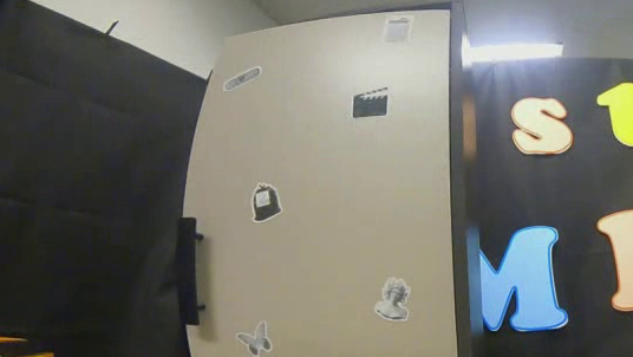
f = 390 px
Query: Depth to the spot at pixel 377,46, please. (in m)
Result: It's roughly 0.490m from the lens.
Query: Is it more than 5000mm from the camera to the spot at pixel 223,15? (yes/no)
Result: no
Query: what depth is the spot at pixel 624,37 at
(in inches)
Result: About 76.2in from the camera.
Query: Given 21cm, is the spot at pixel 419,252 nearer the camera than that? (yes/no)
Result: no
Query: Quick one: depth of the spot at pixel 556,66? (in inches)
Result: The depth is 43.2in.
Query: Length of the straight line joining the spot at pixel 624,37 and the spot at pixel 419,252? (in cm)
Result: I get 283.8cm.
